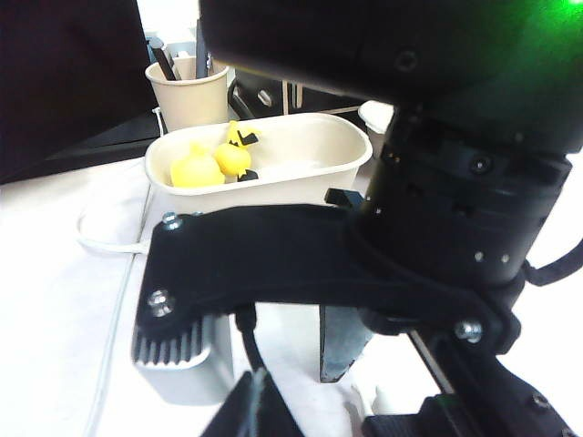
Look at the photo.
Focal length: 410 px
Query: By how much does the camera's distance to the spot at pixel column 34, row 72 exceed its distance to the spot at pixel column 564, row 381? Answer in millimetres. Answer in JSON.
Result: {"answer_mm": 81}
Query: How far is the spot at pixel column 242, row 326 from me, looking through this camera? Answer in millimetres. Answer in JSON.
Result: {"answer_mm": 130}
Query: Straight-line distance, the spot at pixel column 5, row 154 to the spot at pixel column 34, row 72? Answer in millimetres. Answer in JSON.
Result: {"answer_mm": 65}
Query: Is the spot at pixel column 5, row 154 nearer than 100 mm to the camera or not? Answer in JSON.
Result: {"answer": false}
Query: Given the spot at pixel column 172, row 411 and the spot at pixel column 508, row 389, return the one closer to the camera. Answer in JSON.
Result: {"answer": "spot at pixel column 508, row 389"}
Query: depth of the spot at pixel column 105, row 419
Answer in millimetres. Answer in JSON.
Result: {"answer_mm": 213}
